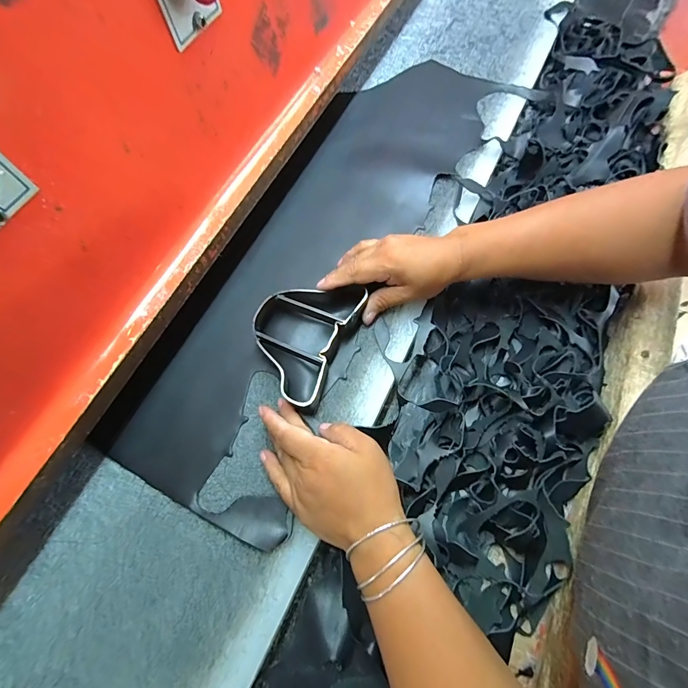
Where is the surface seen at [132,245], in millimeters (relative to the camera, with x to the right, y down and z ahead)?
(-182, -85, 310)

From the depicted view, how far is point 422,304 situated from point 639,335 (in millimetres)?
215

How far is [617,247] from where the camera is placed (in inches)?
12.63

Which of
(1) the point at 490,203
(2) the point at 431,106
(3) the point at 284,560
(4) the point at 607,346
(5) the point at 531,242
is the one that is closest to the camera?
(3) the point at 284,560

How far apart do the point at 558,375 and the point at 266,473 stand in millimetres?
301

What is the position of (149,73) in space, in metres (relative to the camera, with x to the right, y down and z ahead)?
(-0.144, -0.201, 0.268)

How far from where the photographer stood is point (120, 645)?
11.44 inches

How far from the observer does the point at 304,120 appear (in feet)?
1.439

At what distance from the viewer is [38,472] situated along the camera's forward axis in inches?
11.12

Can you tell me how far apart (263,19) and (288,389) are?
14.34 inches

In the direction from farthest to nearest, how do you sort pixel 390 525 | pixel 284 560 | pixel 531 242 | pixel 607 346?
pixel 607 346, pixel 531 242, pixel 284 560, pixel 390 525

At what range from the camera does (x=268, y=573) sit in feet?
1.015

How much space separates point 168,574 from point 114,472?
0.353ft

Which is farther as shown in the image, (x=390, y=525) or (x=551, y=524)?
(x=551, y=524)

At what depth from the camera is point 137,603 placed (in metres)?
0.304

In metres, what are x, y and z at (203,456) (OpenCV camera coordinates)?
(-0.137, 0.109, 0.350)

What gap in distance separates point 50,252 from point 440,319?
0.365 meters

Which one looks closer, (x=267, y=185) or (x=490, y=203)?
(x=267, y=185)

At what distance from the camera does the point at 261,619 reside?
29.7 centimetres

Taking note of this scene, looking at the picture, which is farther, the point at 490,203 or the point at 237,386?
the point at 490,203

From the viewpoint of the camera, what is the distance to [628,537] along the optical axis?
19.3 cm

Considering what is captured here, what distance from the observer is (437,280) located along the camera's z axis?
1.217 feet

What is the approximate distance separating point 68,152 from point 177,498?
28.8cm
